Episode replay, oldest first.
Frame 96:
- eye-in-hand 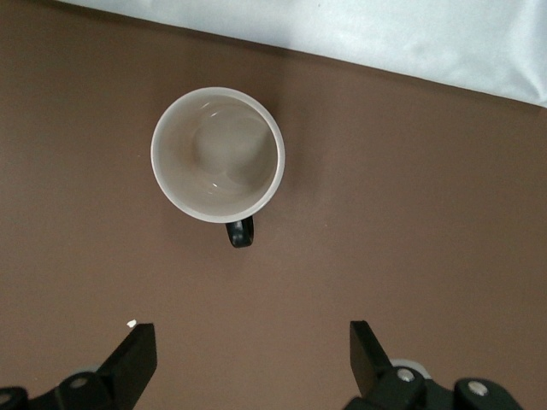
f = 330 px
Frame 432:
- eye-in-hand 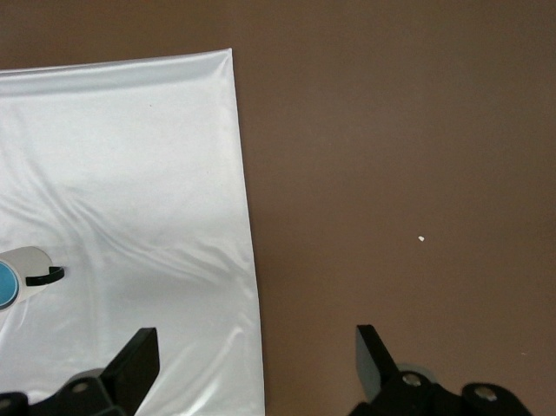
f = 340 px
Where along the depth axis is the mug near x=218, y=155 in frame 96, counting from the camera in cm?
approx. 31.8 cm
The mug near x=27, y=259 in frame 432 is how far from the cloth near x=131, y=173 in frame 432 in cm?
approx. 22.0 cm
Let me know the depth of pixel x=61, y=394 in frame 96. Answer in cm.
approx. 9.8 cm
